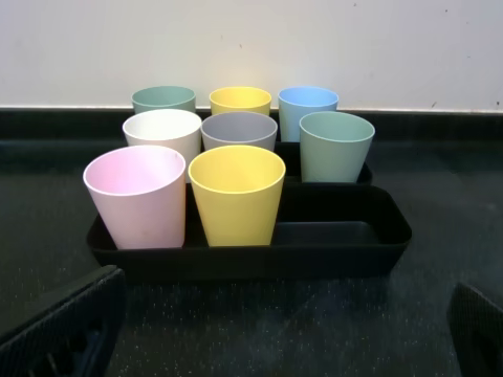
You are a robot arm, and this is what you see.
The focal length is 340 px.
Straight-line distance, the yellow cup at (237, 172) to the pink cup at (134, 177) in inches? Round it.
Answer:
4
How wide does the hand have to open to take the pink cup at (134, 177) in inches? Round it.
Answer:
3
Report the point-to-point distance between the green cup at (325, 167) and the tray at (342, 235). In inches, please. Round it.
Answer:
3
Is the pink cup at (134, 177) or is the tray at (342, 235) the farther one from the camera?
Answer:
tray
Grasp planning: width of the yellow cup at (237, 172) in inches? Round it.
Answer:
3
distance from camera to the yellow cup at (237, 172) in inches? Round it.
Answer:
12
